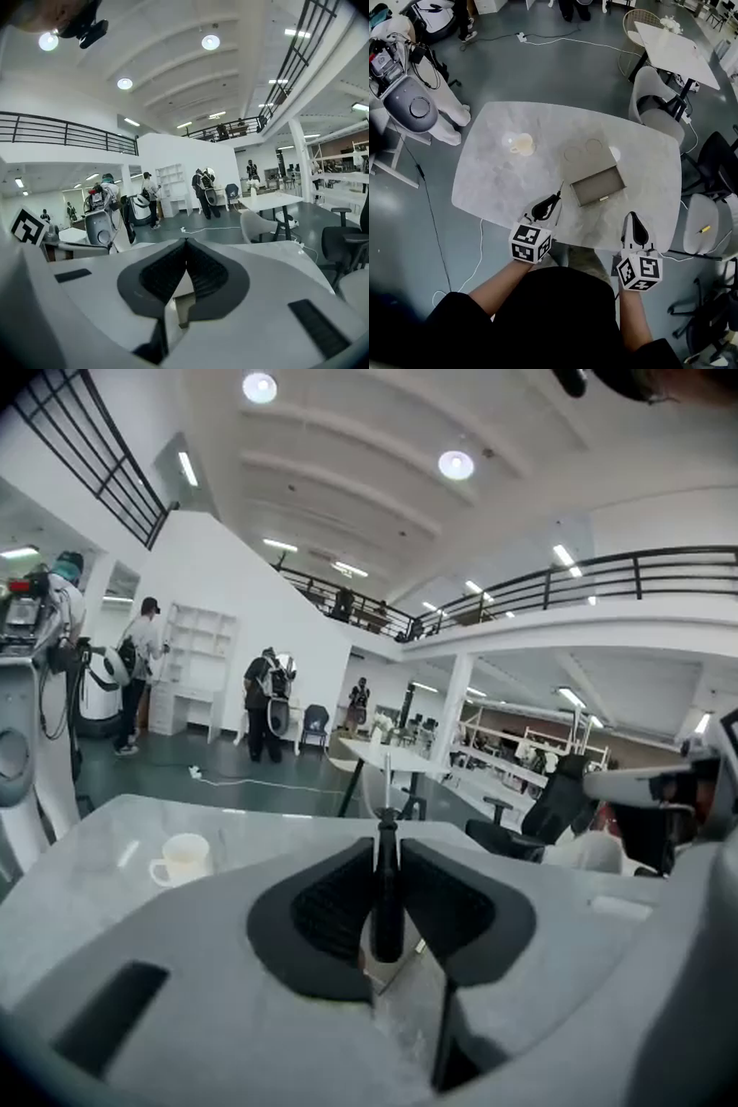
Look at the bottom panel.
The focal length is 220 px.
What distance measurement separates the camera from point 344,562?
6.494 m

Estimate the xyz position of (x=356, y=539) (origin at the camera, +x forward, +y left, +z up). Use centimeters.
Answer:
(545.9, 49.8, 632.2)

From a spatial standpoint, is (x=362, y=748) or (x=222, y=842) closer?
(x=222, y=842)

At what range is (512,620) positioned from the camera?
2.495m

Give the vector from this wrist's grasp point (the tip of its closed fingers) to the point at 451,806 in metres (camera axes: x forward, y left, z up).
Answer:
(2.932, -1.215, -0.988)

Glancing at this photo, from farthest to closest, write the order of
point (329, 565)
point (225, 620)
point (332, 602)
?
point (329, 565) > point (332, 602) > point (225, 620)

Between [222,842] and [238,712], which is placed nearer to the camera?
[222,842]

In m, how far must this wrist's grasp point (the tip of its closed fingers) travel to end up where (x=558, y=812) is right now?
1.605

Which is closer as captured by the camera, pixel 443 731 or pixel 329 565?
pixel 443 731

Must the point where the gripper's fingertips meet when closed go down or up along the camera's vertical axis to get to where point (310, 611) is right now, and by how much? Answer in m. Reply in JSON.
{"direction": "up", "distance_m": 2.188}

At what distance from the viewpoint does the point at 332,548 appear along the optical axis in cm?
599.0

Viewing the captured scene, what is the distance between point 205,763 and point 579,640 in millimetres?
4638

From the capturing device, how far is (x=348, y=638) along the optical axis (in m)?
3.724

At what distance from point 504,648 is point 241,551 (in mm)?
4474

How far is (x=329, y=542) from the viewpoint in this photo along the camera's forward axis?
18.726 feet

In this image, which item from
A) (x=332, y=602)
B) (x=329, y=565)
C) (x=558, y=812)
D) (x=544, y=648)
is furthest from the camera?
(x=329, y=565)

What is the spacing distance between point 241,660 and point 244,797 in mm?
2349

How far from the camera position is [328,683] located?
3.810 m

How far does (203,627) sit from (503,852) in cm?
454.9

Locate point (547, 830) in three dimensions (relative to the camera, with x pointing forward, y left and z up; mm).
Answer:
(1109, -1159, -628)

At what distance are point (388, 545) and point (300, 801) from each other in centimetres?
762.8

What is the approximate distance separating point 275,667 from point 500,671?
4.828 m

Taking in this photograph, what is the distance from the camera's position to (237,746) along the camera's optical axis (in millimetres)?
3192

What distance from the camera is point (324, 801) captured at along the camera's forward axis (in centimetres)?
232.9

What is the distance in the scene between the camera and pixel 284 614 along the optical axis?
320.2cm

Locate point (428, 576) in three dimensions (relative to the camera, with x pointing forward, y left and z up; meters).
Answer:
(5.378, -1.717, 4.840)

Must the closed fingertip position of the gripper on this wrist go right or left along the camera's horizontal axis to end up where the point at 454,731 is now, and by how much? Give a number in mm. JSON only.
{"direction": "right", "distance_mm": 1556}
